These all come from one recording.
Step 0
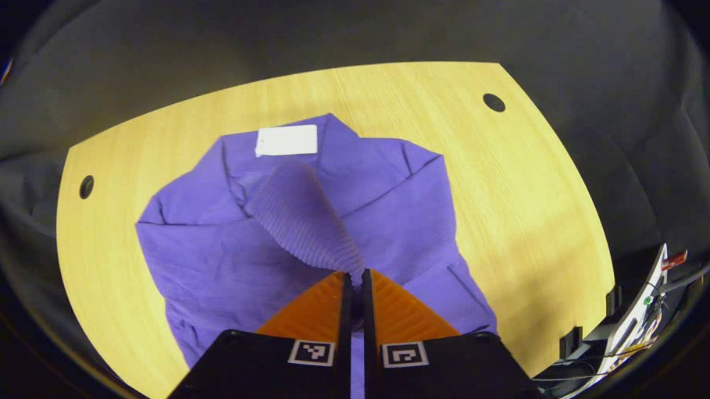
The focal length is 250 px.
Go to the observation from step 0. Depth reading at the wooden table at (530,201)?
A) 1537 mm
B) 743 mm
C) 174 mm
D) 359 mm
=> D) 359 mm
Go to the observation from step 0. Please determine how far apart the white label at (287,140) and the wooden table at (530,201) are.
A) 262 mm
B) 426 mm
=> B) 426 mm
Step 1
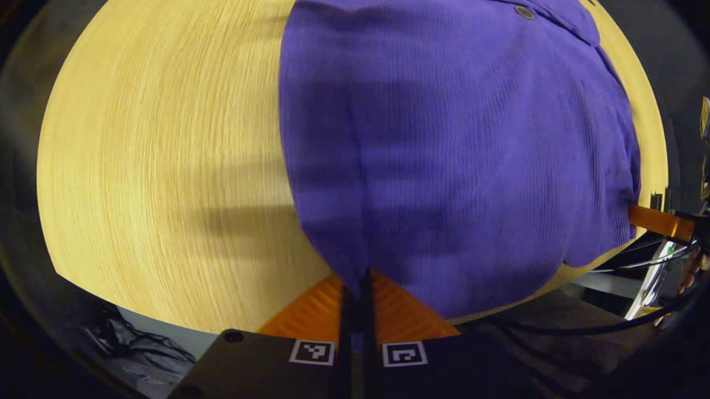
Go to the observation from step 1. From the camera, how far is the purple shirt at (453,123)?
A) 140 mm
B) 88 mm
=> A) 140 mm
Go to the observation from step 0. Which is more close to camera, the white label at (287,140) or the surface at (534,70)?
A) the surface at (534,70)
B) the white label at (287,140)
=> B) the white label at (287,140)
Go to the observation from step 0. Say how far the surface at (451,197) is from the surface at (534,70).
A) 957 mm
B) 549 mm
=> B) 549 mm
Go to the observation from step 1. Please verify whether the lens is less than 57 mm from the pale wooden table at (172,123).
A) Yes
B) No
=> B) No
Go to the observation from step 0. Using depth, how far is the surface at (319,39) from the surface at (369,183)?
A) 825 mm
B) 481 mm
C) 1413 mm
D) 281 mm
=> D) 281 mm
